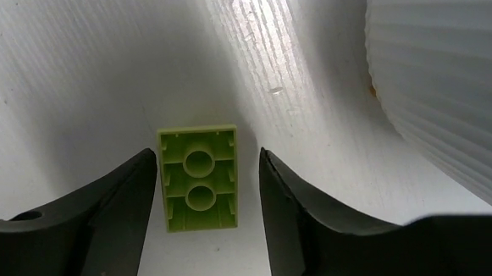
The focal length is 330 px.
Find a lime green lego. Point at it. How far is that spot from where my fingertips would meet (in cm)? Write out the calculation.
Where the fingertips would meet: at (207, 156), depth: about 14.9 cm
Lime green lego: at (197, 156), depth: about 13.7 cm
Ahead = object depth - fingertip depth = 13.7 - 14.9 = -1.2 cm
Right of the fingertips: about -0.3 cm
Down from the fingertips: about -0.1 cm
Total distance = sqrt(ahead^2 + right^2 + down^2) = sqrt((-1.2)^2 + (-0.3)^2 + (-0.1)^2) = 1.2 cm
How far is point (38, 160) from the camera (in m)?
0.15
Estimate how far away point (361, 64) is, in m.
0.15
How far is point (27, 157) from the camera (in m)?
0.15
